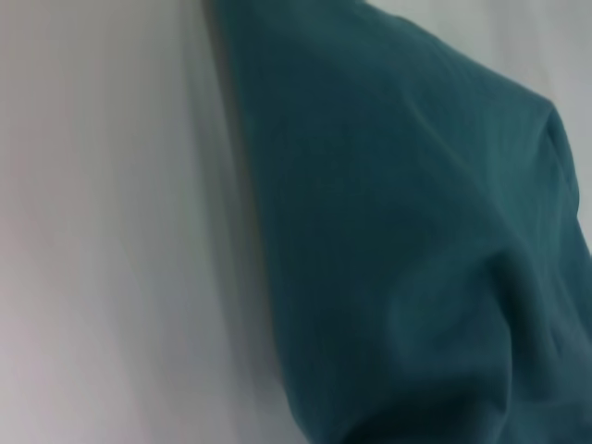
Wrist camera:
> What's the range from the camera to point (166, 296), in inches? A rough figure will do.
approximately 7 in
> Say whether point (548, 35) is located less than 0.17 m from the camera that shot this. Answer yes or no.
no
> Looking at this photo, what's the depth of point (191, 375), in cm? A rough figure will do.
approximately 18 cm
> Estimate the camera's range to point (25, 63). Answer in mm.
approximately 155 mm
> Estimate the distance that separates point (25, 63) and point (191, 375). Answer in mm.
approximately 102 mm
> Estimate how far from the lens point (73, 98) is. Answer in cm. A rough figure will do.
approximately 16 cm
